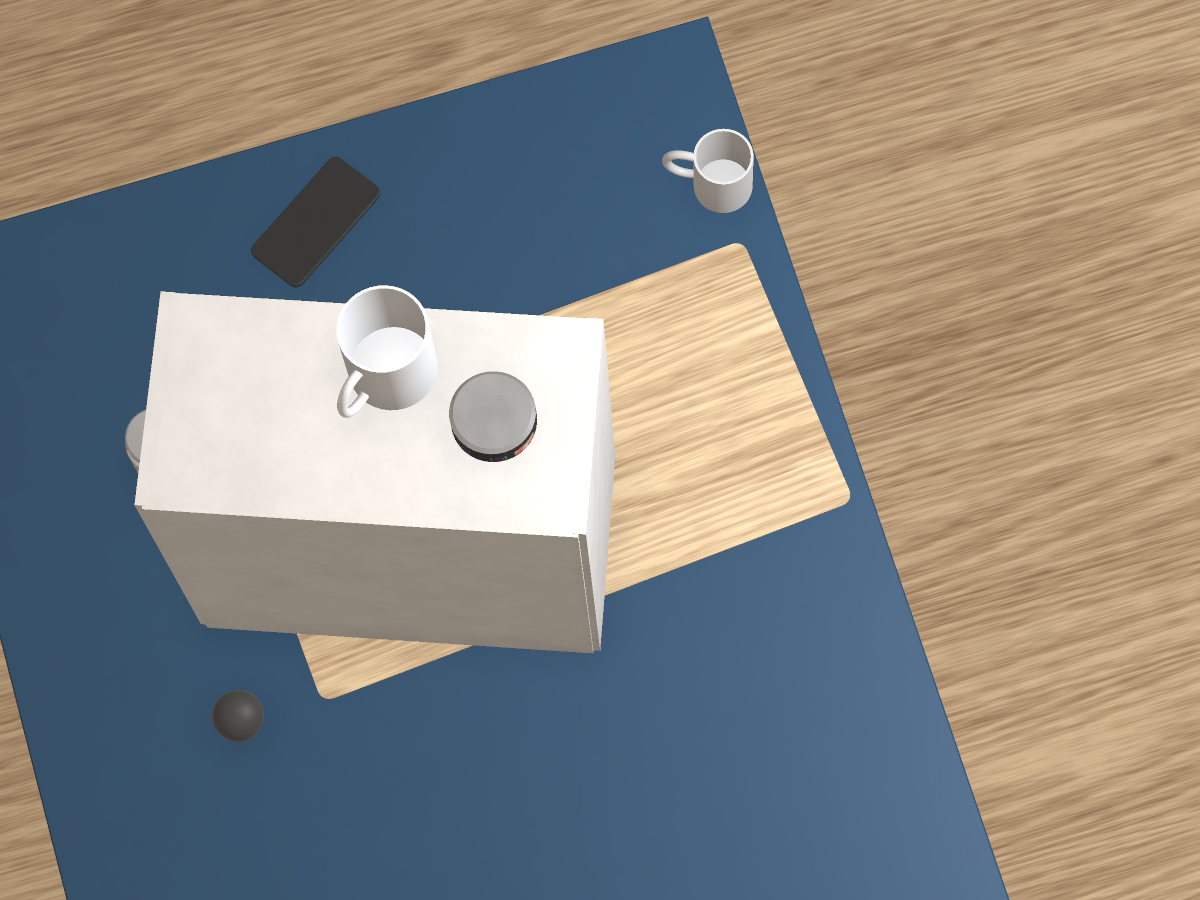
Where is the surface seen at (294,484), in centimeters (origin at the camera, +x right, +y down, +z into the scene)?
(-30.0, 3.4, 335.0)

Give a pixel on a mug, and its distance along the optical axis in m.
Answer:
(385, 350), 3.385 m

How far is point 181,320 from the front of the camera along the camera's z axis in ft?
11.173

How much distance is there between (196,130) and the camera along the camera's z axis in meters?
4.665

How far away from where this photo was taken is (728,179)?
154.61 inches

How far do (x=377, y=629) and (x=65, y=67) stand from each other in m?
1.302

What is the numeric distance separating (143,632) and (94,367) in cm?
31.9

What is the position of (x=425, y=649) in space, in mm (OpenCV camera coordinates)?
(-193, 220, 3771)

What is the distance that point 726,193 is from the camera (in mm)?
3862

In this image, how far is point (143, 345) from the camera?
389.1 cm

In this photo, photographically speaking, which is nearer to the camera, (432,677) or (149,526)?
(149,526)

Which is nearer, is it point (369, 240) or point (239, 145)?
point (369, 240)

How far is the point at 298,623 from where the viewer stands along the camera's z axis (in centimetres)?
373.7

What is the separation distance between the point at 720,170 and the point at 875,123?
755mm

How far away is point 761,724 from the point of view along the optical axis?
373.7 centimetres

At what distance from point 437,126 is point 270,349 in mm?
647

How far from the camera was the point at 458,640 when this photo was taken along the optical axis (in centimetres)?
375.4

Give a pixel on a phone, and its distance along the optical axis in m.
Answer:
(315, 222), 3.922 m

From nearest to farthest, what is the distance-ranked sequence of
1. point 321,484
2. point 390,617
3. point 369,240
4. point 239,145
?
point 321,484 < point 390,617 < point 369,240 < point 239,145
